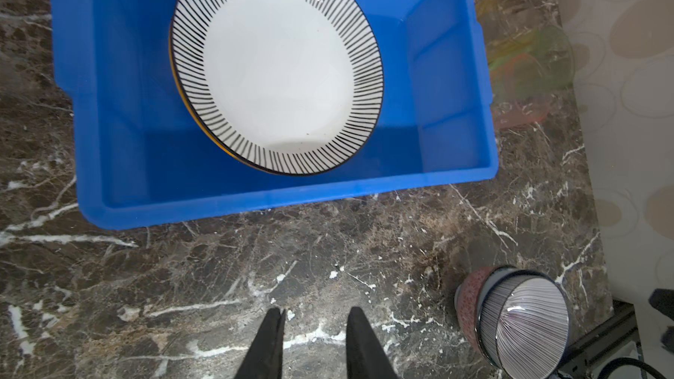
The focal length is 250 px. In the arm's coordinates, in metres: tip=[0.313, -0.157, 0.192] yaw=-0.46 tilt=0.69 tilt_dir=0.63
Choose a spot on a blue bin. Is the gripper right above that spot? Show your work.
Blue bin: at (156, 174)
Going straight down, the gripper lands at: (248, 255)
Offset right in the picture ≈ -0.087 m
Offset up in the picture ≈ 0.075 m
Picture right, in the arm's axes = (cos(yaw), sin(yaw)) = (cos(-0.46), sin(-0.46)) = (0.896, -0.444)
Picture up, in the arm's axes = (-sin(yaw), cos(yaw)) = (0.444, 0.896)
Move = offset right × picture right + offset up × picture up = -0.087 × (0.896, -0.444) + 0.075 × (0.444, 0.896) = (-0.045, 0.106) m
Goal = tip + move = (0.313, -0.157) + (-0.045, 0.106) = (0.268, -0.051) m
Distance to move = √((-0.045)² + 0.106²) = 0.115 m
Lined up (within 0.02 m)? 0.115 ≥ 0.02, so no
